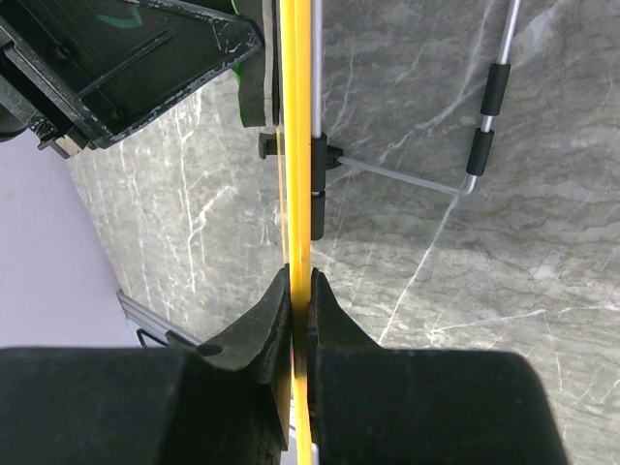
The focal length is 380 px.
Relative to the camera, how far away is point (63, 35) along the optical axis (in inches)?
5.99

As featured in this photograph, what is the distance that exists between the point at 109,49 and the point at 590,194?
0.807 feet

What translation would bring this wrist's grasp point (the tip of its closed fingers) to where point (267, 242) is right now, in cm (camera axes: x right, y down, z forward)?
(-4.8, -0.6, 25.6)

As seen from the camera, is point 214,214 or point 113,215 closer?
point 214,214

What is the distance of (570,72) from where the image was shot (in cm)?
18.6

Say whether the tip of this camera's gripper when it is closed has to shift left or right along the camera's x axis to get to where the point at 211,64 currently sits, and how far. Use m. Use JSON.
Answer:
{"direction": "left", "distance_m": 0.042}

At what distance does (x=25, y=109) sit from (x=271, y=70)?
10.6 cm

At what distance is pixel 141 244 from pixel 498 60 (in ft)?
1.930

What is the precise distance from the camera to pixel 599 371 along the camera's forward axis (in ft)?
0.801

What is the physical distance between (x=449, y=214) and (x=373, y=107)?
0.090 metres

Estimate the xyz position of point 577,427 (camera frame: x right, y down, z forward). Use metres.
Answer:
(0.188, 0.143, 0.272)

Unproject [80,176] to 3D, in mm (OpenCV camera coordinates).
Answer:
(-416, -95, 663)

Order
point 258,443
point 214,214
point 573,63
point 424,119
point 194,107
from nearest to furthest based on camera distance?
point 258,443 → point 573,63 → point 424,119 → point 194,107 → point 214,214

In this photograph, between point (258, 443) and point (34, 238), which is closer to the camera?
point (258, 443)

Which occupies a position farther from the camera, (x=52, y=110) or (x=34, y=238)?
(x=34, y=238)

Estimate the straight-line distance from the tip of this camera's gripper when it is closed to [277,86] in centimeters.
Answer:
10.0

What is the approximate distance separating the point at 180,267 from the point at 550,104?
1.681ft

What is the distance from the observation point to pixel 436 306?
11.95 inches

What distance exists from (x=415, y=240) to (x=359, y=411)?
267 mm

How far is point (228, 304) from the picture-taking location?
52.9 centimetres

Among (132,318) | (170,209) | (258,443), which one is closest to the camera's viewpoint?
(258,443)

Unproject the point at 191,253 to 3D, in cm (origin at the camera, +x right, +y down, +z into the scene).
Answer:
(-17.6, 3.2, 52.8)

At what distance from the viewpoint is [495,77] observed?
0.661 feet

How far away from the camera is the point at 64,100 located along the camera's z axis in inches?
6.13

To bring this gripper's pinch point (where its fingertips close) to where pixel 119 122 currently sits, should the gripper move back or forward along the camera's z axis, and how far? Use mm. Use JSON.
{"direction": "forward", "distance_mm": 21}

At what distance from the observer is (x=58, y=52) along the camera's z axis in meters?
0.151

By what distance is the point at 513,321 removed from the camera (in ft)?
0.873
